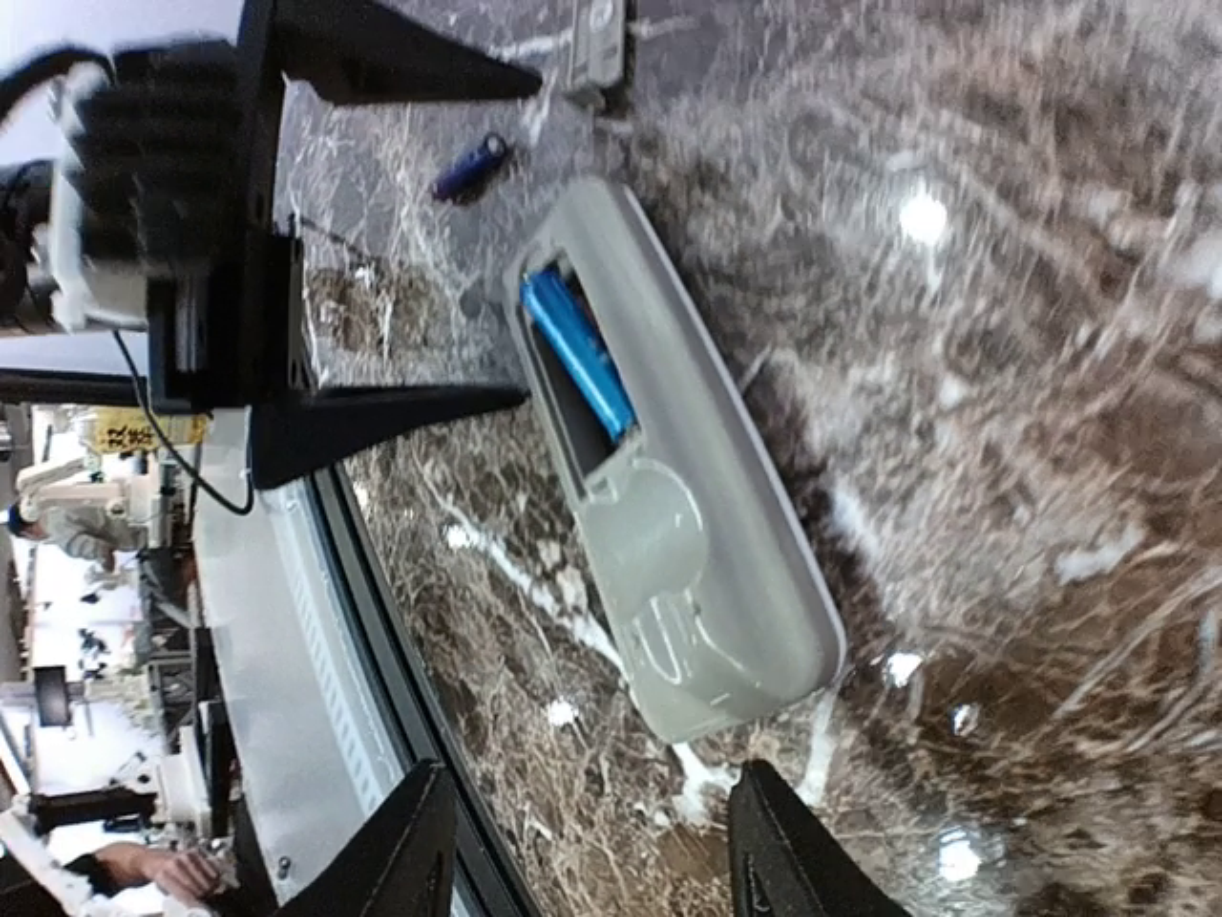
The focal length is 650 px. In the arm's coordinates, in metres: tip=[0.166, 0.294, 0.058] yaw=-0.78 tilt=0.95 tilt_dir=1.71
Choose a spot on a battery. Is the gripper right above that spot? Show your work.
Battery: at (548, 300)
Spot straight below the gripper: (729, 737)
Gap right in the image ~ -0.040 m
Gap up in the image ~ 0.091 m
Image right, in the arm's axes = (cos(yaw), sin(yaw)) = (cos(-0.78), sin(-0.78)) = (0.711, -0.703)
Image up, in the arm's axes = (-sin(yaw), cos(yaw)) = (0.703, 0.711)
Move = gap right * image right + gap up * image up = -0.040 * (0.711, -0.703) + 0.091 * (0.703, 0.711) = (0.036, 0.093) m
Goal = tip + move = (0.166, 0.294) + (0.036, 0.093) = (0.202, 0.387) m
Distance to move = sqrt(0.036**2 + 0.093**2) = 0.100 m
Lined up (within 0.02 m)? 0.100 >= 0.02, so no
